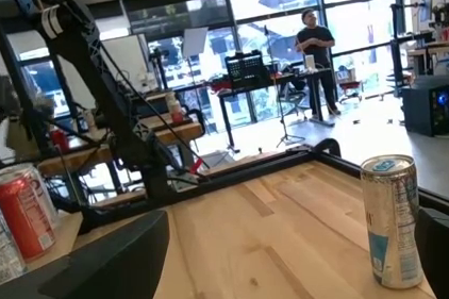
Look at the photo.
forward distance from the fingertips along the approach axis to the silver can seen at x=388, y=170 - 21.0 cm
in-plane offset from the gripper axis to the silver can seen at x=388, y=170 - 10.4 cm to the right and 5.7 cm down
